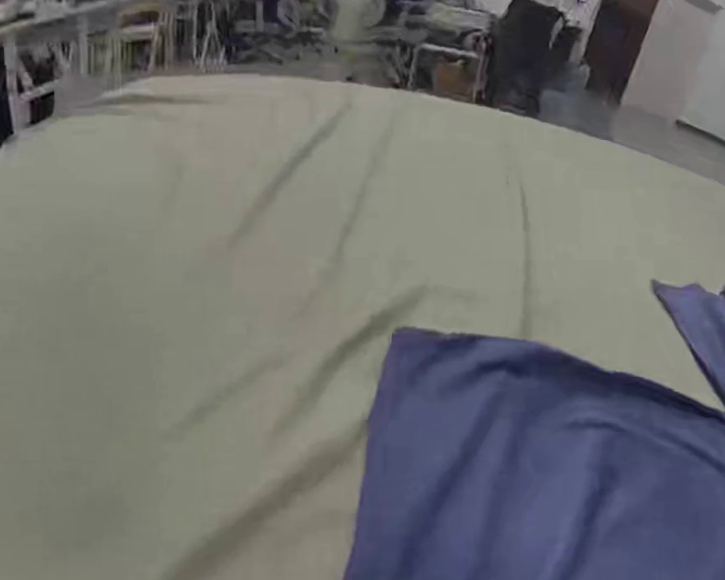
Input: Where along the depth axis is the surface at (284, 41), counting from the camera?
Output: 443.5 cm
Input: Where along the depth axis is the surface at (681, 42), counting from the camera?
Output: 546.9 cm
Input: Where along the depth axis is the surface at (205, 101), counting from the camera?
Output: 101.8 cm
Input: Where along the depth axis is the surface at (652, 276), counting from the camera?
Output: 54.5 cm
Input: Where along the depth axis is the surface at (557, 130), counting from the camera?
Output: 116.3 cm
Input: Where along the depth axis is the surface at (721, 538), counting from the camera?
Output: 23.3 cm
